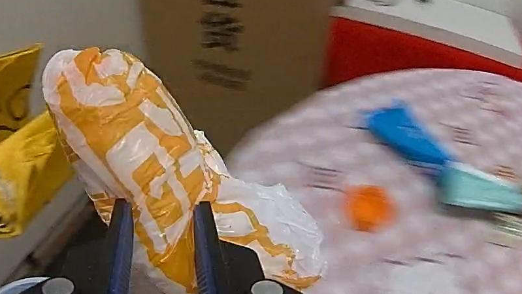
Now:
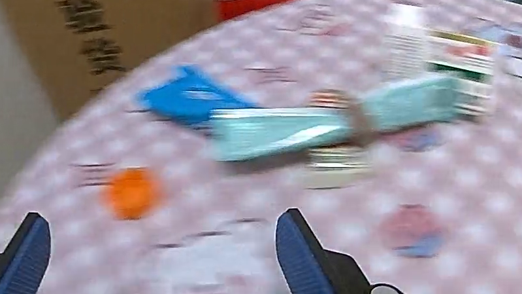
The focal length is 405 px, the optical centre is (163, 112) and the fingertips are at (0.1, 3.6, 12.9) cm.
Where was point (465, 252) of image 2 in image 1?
out of view
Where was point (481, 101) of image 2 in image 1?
out of view
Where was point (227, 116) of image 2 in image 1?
[452, 166]
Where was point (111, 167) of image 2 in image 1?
[339, 176]
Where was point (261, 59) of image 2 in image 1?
[451, 117]
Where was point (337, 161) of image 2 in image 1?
[512, 226]
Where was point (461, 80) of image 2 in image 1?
out of view
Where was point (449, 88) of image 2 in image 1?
out of view
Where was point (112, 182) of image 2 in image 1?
[347, 191]
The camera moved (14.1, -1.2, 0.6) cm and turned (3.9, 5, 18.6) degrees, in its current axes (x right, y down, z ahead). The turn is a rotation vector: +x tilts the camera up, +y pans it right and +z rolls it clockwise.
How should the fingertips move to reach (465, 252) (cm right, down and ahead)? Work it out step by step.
In image 1: out of view, so can't triangulate
Depth by eye ≈ 14.0 cm
Right of the camera ≈ 14.0 cm
Down from the camera ≈ 6.5 cm
Offset = (right, down, depth) - fingertips = (14.0, 6.5, 14.0) - (0.1, 3.6, 12.9) = (13.9, 2.9, 1.1) cm
Would the fingertips close on that exact spot? no
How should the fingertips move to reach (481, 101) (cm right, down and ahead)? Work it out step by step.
In image 1: out of view, so can't triangulate
Depth by eye ≈ 18.0 cm
Right of the camera ≈ 18.3 cm
Down from the camera ≈ -0.7 cm
Offset = (right, down, depth) - fingertips = (18.3, -0.7, 18.0) - (0.1, 3.6, 12.9) = (18.2, -4.3, 5.1) cm
Would the fingertips close on that exact spot? no
